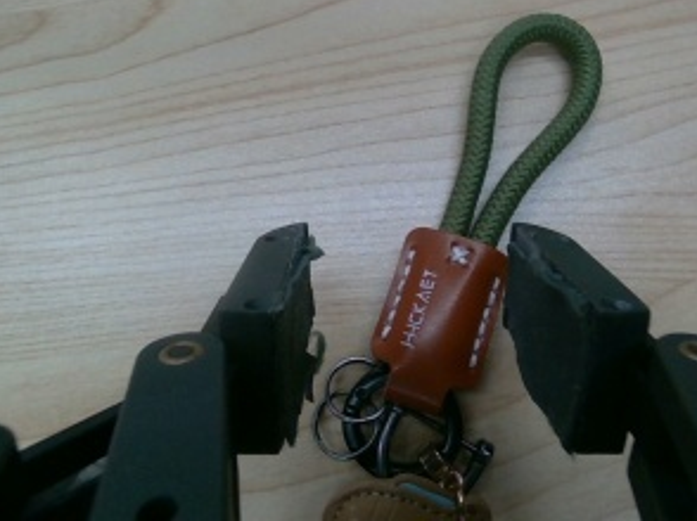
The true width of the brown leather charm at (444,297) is 1.0 in.
